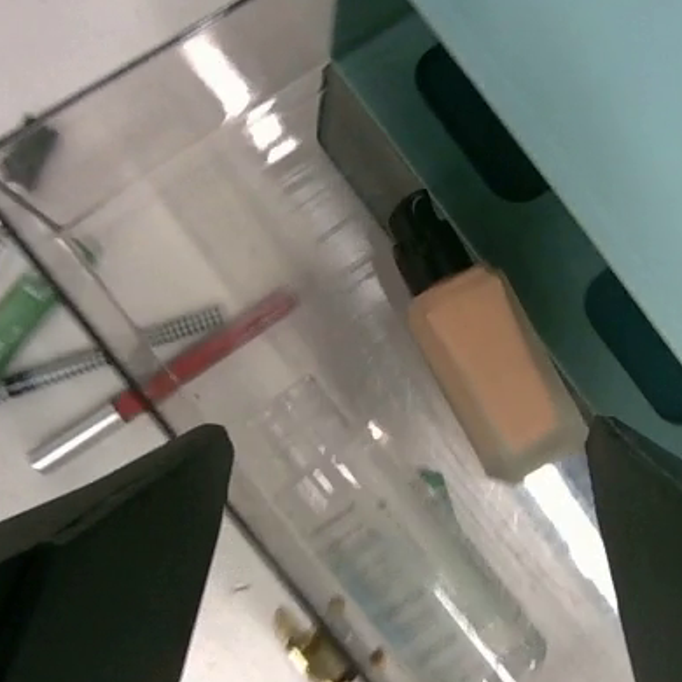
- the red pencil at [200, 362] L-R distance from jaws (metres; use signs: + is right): -0.099
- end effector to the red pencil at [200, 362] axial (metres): 0.114
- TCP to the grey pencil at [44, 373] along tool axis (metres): 0.103
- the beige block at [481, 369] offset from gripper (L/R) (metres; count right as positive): 0.021
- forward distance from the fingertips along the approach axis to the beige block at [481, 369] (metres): 0.056
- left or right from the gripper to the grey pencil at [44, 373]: left
